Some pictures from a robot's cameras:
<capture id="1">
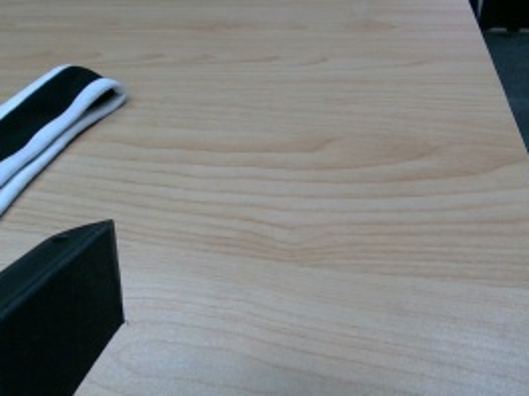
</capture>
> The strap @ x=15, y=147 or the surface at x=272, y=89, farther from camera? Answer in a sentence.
Between the strap @ x=15, y=147 and the surface at x=272, y=89, the object deeper in the scene is the surface at x=272, y=89.
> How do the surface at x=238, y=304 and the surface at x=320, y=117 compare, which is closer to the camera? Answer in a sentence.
Between the surface at x=238, y=304 and the surface at x=320, y=117, the lens is nearest to the surface at x=238, y=304.
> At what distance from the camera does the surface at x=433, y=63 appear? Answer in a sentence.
The z-distance from the camera to the surface at x=433, y=63 is 0.281 m.
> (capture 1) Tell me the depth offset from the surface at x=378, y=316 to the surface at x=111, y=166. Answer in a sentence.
How much farther the surface at x=111, y=166 is than the surface at x=378, y=316 from the camera: 0.078 m.
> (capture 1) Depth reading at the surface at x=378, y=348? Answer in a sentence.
The picture puts the surface at x=378, y=348 at a depth of 0.133 m.
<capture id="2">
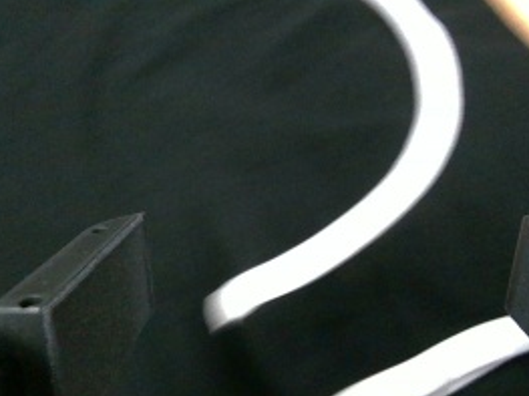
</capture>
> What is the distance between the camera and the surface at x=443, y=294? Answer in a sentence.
From the lens, the surface at x=443, y=294 is about 0.133 m away.
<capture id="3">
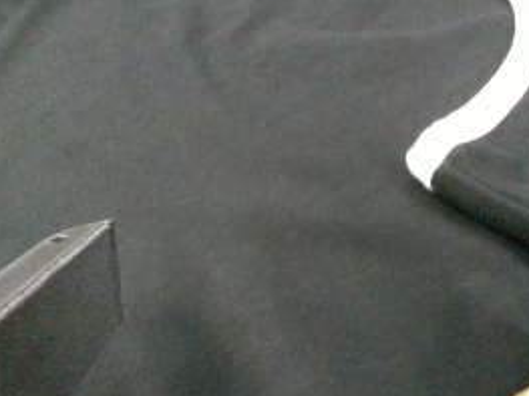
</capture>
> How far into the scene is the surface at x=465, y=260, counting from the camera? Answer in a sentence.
From the viewpoint of this photo, the surface at x=465, y=260 is 0.115 m away.
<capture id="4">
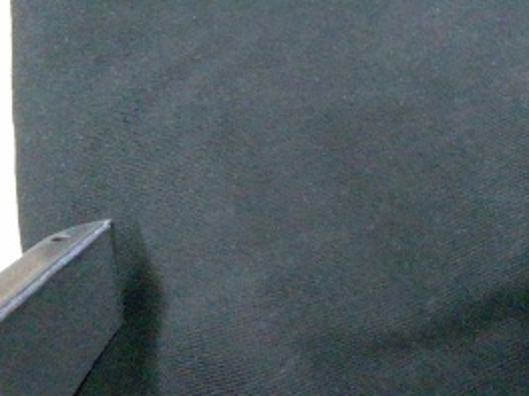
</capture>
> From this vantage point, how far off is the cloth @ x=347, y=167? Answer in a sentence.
Looking through the camera, the cloth @ x=347, y=167 is about 0.116 m away.
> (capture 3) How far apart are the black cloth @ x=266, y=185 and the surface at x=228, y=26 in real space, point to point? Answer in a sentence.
From the black cloth @ x=266, y=185 to the surface at x=228, y=26 it is 0.095 m.
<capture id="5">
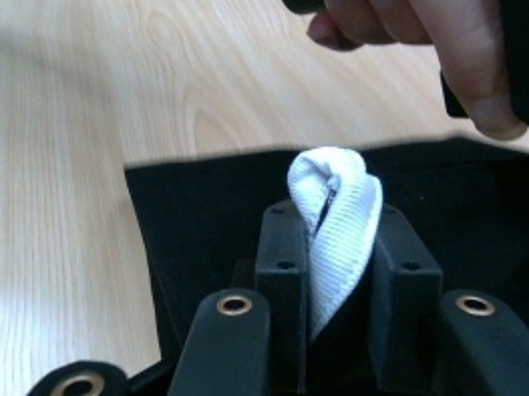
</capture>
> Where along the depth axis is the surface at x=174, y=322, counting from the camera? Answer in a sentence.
Looking through the camera, the surface at x=174, y=322 is about 0.164 m away.
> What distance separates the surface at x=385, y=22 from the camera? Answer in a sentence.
Relative to the camera, the surface at x=385, y=22 sits at a depth of 0.124 m.
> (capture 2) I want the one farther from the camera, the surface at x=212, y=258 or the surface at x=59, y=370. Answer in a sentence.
Measured from the camera, the farther of the surface at x=212, y=258 and the surface at x=59, y=370 is the surface at x=212, y=258.
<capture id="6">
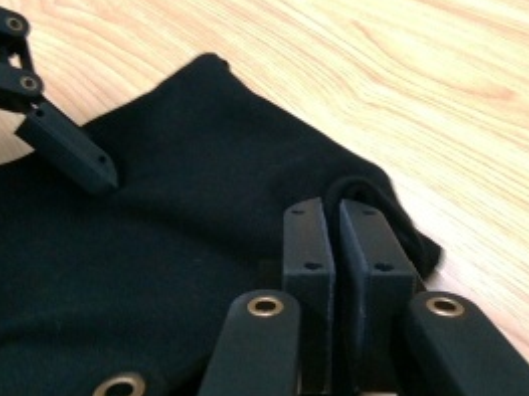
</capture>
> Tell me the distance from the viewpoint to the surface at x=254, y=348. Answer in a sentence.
The z-distance from the camera to the surface at x=254, y=348 is 0.061 m.
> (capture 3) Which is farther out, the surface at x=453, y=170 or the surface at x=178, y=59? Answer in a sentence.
Measured from the camera, the farther of the surface at x=453, y=170 and the surface at x=178, y=59 is the surface at x=178, y=59.
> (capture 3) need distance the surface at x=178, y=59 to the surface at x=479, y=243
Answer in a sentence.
The distance separating the surface at x=178, y=59 and the surface at x=479, y=243 is roughly 0.138 m.
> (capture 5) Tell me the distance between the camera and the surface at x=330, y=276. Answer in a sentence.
Looking through the camera, the surface at x=330, y=276 is about 0.087 m away.
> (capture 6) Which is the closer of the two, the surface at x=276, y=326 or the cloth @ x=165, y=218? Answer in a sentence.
Of the surface at x=276, y=326 and the cloth @ x=165, y=218, the shallower in depth is the surface at x=276, y=326.
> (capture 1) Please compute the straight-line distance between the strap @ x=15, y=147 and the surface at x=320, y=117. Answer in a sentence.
The distance of the strap @ x=15, y=147 from the surface at x=320, y=117 is about 0.160 m.
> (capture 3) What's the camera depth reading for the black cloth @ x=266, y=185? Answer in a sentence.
The distance between the lens and the black cloth @ x=266, y=185 is 0.139 m.
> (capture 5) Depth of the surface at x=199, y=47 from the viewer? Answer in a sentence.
Along the camera's viewing axis, the surface at x=199, y=47 is 0.313 m out.
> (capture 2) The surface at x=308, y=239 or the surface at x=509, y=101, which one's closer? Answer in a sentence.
Between the surface at x=509, y=101 and the surface at x=308, y=239, the one closer to the camera is the surface at x=308, y=239.
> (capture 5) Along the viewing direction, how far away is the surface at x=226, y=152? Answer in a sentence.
From where the picture was taken, the surface at x=226, y=152 is about 0.241 m away.
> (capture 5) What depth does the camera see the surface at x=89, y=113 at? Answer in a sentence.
The camera sees the surface at x=89, y=113 at a depth of 0.248 m.
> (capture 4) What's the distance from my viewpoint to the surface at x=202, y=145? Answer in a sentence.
From where the picture was taken, the surface at x=202, y=145 is about 0.120 m away.
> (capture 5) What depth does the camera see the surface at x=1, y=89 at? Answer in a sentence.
The camera is separated from the surface at x=1, y=89 by 0.251 m.
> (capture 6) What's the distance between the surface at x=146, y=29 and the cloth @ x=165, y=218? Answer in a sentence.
The 3D distance between the surface at x=146, y=29 and the cloth @ x=165, y=218 comes to 0.161 m.
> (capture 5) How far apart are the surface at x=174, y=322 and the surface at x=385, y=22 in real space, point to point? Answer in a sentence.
The distance separating the surface at x=174, y=322 and the surface at x=385, y=22 is roughly 0.125 m.
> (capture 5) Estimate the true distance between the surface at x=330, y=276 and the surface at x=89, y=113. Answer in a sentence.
Measured point to point, the surface at x=330, y=276 and the surface at x=89, y=113 are 0.204 m apart.
